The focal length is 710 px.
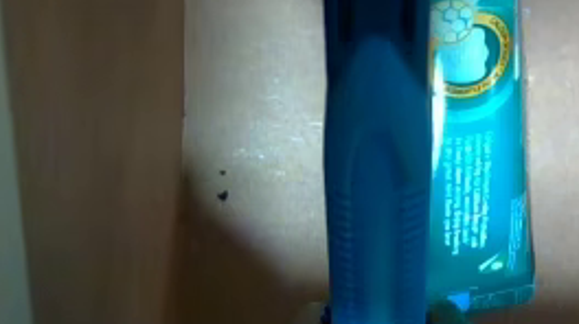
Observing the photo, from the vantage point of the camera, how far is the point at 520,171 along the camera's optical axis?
125 millimetres

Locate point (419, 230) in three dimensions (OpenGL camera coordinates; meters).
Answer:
(0.013, -0.007, -0.072)

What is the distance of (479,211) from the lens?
126 millimetres

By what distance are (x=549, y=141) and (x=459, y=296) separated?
0.036m

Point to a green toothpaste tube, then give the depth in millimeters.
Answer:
[481, 108], 114 millimeters

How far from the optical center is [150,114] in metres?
0.111

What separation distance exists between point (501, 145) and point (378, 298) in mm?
57

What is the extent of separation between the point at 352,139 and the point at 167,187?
0.069 m

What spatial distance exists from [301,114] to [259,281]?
0.040 metres

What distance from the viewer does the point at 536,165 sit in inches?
5.58

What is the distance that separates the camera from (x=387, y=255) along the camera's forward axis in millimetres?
71

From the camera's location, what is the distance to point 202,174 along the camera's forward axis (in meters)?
0.142

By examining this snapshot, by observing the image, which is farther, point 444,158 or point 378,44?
point 444,158

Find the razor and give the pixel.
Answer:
[378, 130]

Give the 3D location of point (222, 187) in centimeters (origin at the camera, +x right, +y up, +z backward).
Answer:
(-1.3, -0.5, -14.4)

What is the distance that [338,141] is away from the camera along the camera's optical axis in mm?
69

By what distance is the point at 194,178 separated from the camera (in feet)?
0.468

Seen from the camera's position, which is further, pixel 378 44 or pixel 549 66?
pixel 549 66

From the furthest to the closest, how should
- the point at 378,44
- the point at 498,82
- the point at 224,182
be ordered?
the point at 224,182
the point at 498,82
the point at 378,44
